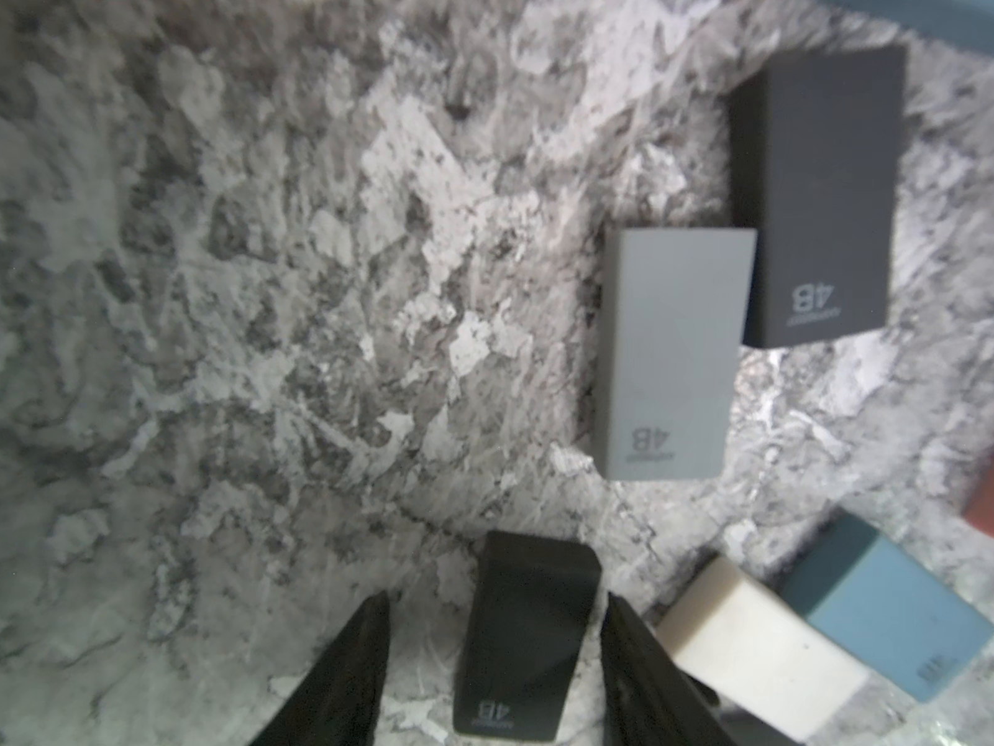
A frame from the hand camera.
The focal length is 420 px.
**Question:** which way does the white eraser near (733, 635) move in the image to get to the dark grey eraser near (816, 110), up or down?
**Answer:** up

**Question:** Horizontally in the photo, is the path from the black eraser near (538, 576) to the white eraser near (733, 635) to the right or to the left?
**Answer:** right

**Question:** If we moved the light grey eraser near (675, 273) instead of the camera, which way sideways would it need to go to be horizontally centred in the photo?
**Answer:** left

